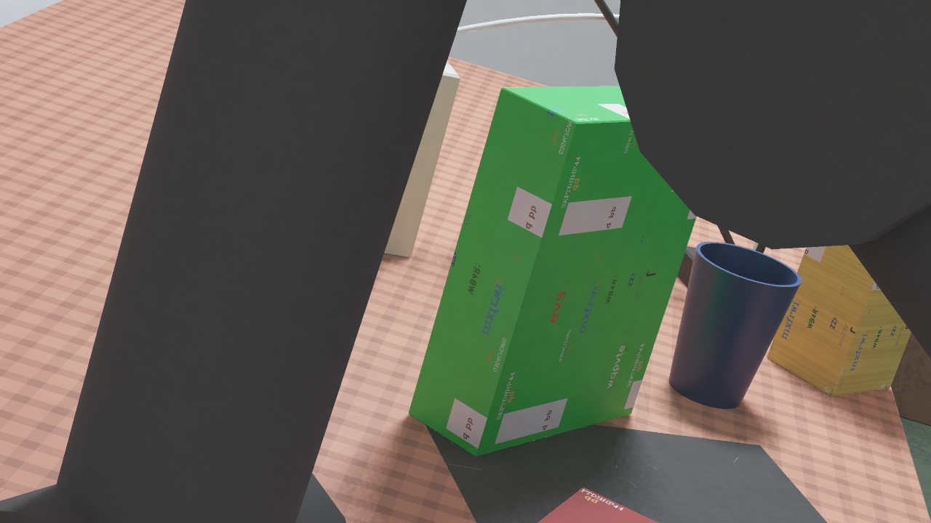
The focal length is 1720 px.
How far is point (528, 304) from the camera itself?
3.292 ft

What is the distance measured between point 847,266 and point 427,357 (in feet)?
1.275

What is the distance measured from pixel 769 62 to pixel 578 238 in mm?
653

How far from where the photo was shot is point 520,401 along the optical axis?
41.02 inches

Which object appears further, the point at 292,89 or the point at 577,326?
the point at 577,326

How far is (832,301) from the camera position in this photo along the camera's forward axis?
4.235 feet

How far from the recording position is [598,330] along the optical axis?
42.41 inches

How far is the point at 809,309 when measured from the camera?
1.306m

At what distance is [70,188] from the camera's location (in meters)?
1.275

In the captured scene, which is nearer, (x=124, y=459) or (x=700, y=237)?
(x=124, y=459)

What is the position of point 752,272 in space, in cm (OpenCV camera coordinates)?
(20.6, 0.8, 123.8)

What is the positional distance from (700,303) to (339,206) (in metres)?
0.800

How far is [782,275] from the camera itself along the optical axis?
1224 millimetres

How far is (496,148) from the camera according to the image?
39.36 inches

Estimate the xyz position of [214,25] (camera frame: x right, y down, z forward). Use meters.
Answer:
(-0.059, -0.055, 0.405)

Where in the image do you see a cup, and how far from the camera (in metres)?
(729, 322), 1.182 metres

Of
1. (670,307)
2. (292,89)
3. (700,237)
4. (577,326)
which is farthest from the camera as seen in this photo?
(700,237)

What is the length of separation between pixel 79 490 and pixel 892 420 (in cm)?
93.2
